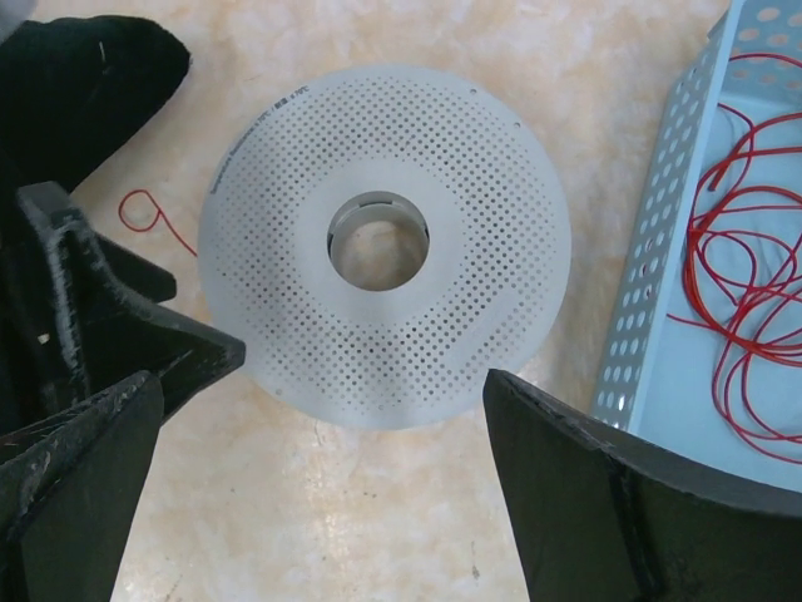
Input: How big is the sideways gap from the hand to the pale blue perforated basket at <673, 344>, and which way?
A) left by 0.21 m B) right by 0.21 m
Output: B) right by 0.21 m
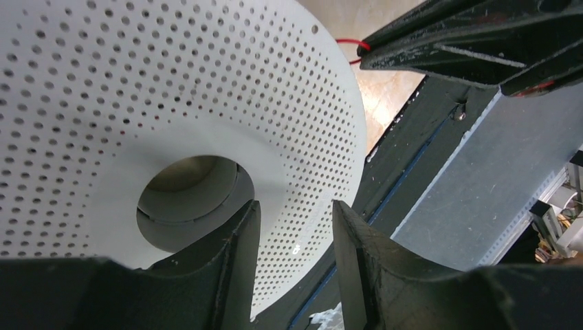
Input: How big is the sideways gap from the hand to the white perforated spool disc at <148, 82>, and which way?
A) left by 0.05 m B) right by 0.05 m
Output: A) left by 0.05 m
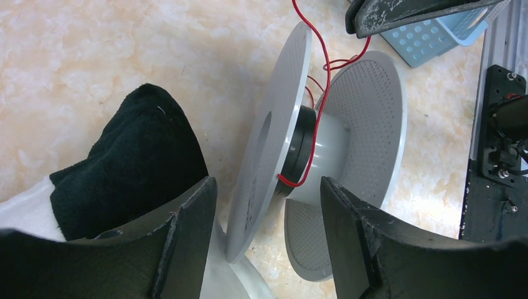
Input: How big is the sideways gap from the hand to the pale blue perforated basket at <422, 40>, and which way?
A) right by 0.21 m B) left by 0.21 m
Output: A) right by 0.21 m
